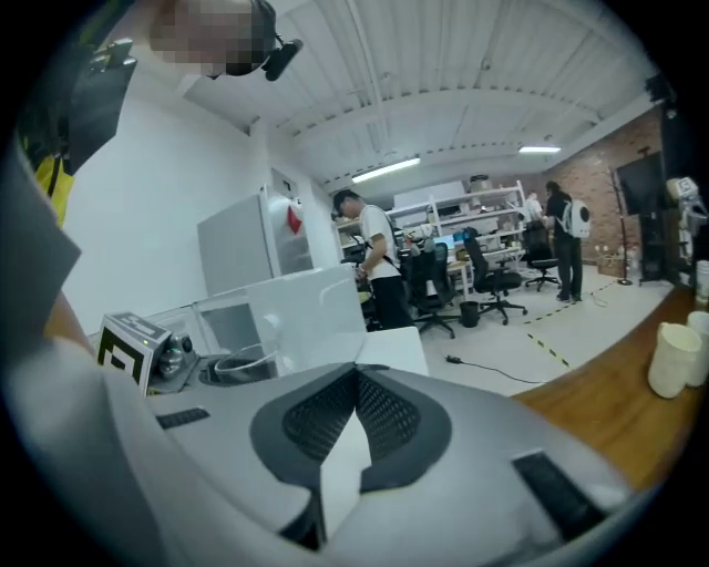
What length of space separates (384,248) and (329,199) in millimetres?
3187

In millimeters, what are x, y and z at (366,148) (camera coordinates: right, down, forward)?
(210, -2359, 2509)

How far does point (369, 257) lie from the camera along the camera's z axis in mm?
1230

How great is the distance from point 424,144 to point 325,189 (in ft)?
7.623

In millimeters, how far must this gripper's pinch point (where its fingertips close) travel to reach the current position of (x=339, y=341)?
260

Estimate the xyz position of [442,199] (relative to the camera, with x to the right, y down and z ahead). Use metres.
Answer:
(1.672, -1.548, 2.767)

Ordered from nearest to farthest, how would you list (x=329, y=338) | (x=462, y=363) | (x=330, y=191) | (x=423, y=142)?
(x=329, y=338), (x=462, y=363), (x=423, y=142), (x=330, y=191)

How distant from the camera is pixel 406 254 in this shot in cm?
134.0

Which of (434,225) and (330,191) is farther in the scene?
(330,191)

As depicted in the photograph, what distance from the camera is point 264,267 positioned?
768 mm

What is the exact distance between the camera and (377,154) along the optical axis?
106.87 inches

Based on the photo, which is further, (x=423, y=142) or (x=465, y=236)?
(x=423, y=142)

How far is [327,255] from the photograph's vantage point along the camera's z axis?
2952mm

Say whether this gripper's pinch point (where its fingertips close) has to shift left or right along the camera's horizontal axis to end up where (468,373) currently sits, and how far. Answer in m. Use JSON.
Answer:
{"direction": "right", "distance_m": 0.941}

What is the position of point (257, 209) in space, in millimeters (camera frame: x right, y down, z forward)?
(-492, -365, 743)

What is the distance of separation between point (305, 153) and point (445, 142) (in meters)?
2.644

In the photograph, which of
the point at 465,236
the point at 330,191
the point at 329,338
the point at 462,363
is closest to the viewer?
the point at 329,338

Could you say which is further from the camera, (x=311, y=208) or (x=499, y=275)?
(x=311, y=208)

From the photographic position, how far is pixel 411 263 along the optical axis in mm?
1324

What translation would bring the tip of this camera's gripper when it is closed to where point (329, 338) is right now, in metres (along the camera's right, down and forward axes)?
(-0.041, 0.059, 0.209)

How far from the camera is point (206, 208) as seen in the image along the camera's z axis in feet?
3.128

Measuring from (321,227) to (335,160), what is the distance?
1.304 m

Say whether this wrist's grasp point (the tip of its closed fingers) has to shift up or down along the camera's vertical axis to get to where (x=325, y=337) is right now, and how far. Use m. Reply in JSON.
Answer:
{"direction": "down", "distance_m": 0.052}

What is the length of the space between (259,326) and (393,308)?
44.26 inches

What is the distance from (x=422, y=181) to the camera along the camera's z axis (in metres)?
3.286

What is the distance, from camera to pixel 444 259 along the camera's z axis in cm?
164.1

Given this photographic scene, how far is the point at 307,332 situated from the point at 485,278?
2353 mm
